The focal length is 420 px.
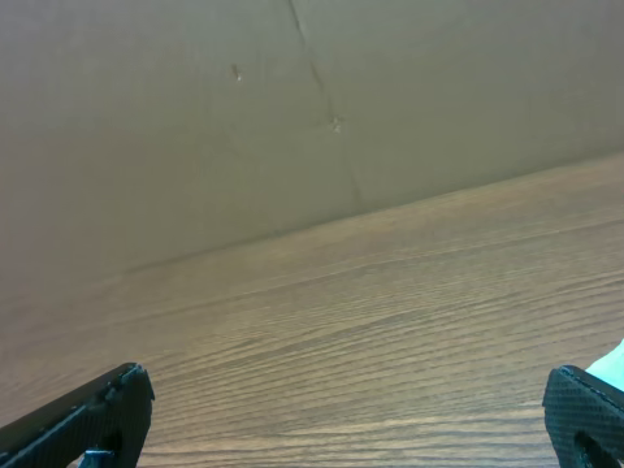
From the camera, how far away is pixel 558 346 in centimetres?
29.7

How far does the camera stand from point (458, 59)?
0.520 m

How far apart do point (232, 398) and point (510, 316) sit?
0.252m

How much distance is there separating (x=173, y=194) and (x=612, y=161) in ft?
2.057

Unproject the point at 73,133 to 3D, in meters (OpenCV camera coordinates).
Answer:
(-0.350, -0.149, 0.650)

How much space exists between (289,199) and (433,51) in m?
0.292

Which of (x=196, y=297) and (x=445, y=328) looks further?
(x=196, y=297)

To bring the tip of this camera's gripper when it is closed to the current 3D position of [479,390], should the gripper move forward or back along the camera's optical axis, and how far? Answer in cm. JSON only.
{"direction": "forward", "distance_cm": 19.6}

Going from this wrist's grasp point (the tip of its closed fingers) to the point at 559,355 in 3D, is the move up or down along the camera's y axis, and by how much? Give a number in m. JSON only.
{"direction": "down", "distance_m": 0.053}

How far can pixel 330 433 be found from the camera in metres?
0.308

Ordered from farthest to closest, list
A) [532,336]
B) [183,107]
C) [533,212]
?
[183,107], [533,212], [532,336]

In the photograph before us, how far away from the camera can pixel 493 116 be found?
0.546 meters

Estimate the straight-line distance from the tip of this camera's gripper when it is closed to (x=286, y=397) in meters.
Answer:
0.284

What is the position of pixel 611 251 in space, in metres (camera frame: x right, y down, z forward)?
(0.277, 0.016, 0.365)

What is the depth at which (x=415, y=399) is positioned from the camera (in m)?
0.305

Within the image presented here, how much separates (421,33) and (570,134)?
0.243 m

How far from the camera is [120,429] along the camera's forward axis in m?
0.086

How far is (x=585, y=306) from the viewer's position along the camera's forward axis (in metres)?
0.320

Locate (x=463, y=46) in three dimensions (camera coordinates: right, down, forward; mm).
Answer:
(190, -236, 511)

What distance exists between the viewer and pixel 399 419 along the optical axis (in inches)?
11.63

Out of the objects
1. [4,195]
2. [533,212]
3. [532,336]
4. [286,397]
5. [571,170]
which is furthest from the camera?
[4,195]

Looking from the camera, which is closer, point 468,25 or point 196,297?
point 468,25

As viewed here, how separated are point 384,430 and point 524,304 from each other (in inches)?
6.39

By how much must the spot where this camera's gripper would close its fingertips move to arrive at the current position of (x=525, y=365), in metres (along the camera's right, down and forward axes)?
(0.148, 0.062, 0.199)

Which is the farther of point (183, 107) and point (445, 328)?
point (183, 107)

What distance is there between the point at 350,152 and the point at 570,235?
31.0cm

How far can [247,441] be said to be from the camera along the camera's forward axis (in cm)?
33.1
